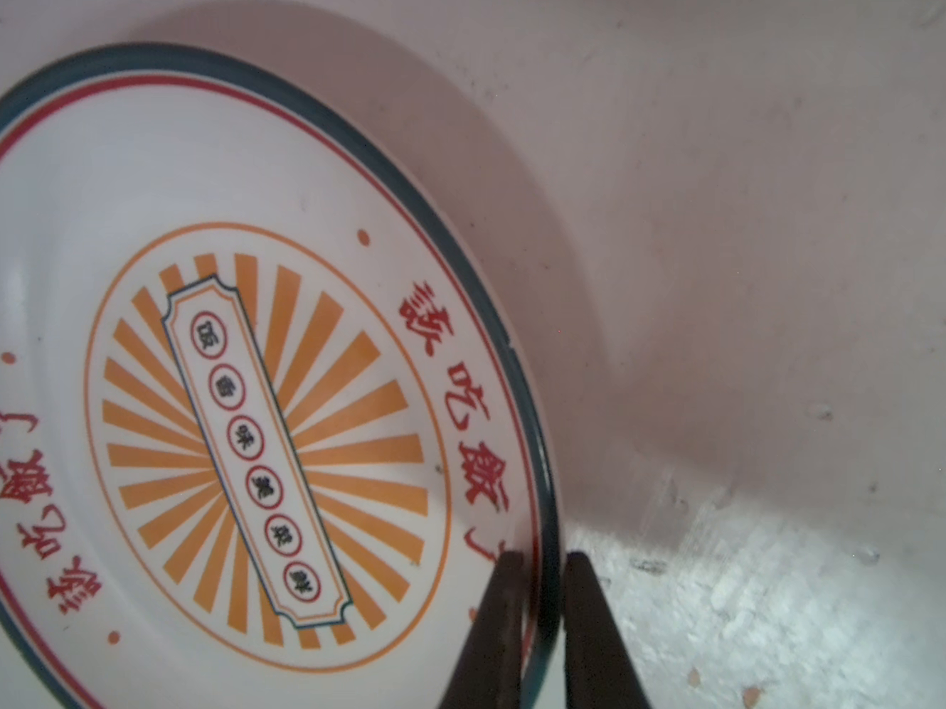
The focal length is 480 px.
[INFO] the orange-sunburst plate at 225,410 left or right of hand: left
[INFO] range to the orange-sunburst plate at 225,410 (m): 0.120
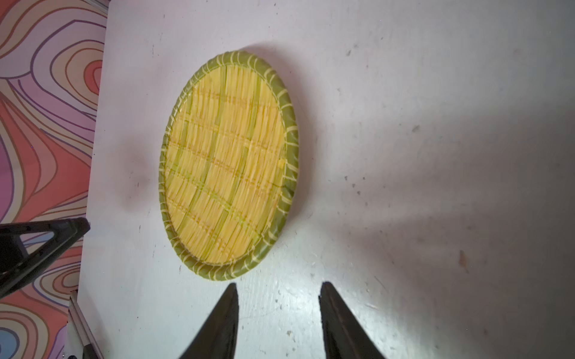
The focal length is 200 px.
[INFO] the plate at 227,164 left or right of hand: left
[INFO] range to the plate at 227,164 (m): 0.188
